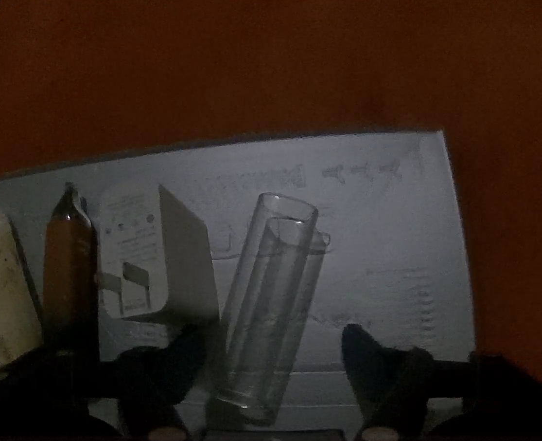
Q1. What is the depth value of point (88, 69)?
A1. Approximately 269 millimeters.

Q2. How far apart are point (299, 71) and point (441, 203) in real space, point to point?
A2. 127 millimeters or so.

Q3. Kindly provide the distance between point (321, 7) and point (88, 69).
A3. 199 millimeters

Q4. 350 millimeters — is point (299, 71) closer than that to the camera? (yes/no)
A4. Yes.

